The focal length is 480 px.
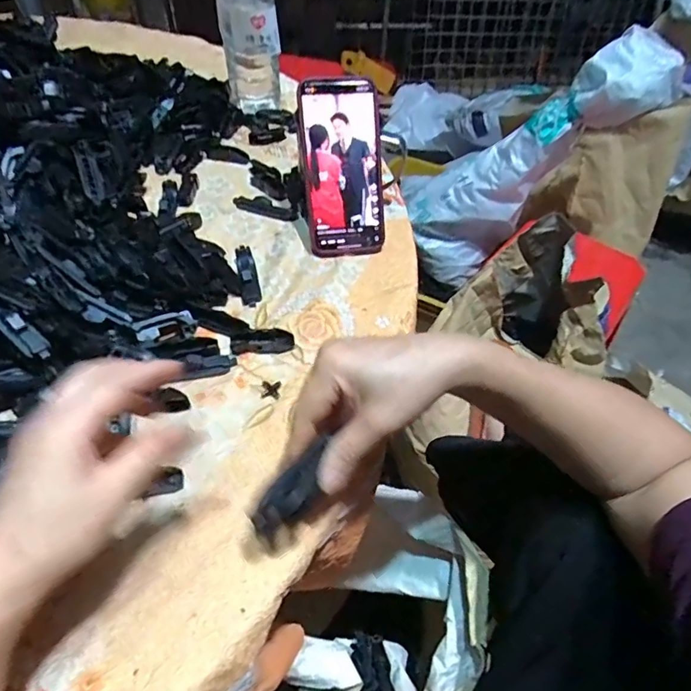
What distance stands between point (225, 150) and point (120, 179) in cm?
13.4

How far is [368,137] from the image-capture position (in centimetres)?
46.3

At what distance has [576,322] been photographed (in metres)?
0.679

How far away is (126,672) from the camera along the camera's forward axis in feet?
0.876

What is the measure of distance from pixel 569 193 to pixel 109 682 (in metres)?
1.141

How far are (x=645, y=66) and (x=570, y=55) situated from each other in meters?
1.017

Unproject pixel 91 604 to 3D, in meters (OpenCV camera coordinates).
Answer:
(-0.151, 0.155, 0.288)

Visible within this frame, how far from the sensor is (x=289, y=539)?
31.4 centimetres

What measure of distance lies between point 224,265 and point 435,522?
0.342 metres

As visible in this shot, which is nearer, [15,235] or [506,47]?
[15,235]

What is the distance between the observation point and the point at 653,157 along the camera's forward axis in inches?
35.11

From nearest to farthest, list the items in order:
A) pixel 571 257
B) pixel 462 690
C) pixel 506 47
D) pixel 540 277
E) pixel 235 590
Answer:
pixel 235 590, pixel 462 690, pixel 571 257, pixel 540 277, pixel 506 47

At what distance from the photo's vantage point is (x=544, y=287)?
0.857 meters

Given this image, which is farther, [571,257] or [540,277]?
[540,277]

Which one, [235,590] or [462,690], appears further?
[462,690]

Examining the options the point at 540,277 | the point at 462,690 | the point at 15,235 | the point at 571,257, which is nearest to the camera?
the point at 15,235

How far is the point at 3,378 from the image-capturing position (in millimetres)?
358

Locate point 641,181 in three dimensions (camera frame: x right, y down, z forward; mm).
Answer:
(599, -331, 951)

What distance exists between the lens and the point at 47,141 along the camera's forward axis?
484mm

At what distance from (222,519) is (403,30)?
1.975 m

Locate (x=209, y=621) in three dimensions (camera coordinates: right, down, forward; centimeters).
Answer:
(-8.1, 16.4, 28.4)

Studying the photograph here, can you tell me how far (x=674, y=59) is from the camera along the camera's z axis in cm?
68.1

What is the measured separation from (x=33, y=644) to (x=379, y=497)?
1.048 feet
